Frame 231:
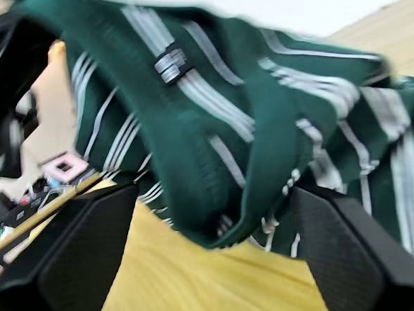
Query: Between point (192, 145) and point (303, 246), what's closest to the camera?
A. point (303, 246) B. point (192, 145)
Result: A. point (303, 246)
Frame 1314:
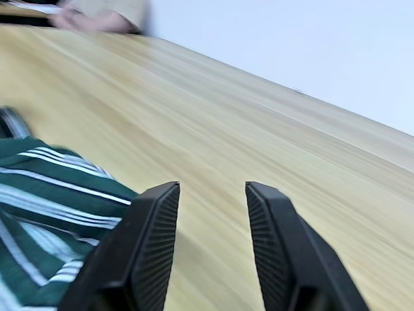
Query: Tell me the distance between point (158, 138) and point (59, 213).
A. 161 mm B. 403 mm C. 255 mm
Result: A. 161 mm
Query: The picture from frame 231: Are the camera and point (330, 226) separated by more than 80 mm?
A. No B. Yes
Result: A. No
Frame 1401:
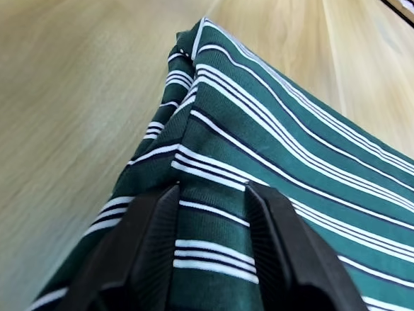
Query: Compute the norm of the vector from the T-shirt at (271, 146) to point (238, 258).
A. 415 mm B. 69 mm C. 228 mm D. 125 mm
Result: B. 69 mm
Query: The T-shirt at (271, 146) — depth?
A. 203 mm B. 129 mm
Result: B. 129 mm
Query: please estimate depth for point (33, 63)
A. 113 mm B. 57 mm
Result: A. 113 mm
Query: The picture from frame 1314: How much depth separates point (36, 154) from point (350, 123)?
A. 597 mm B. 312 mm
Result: B. 312 mm
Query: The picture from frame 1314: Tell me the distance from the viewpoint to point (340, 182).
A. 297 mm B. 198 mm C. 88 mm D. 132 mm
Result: A. 297 mm
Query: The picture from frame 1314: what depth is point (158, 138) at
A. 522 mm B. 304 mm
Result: B. 304 mm
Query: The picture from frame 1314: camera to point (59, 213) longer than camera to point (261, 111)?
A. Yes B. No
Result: B. No
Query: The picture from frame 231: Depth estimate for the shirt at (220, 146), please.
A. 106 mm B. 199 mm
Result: A. 106 mm
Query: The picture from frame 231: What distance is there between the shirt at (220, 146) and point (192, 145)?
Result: 14 mm
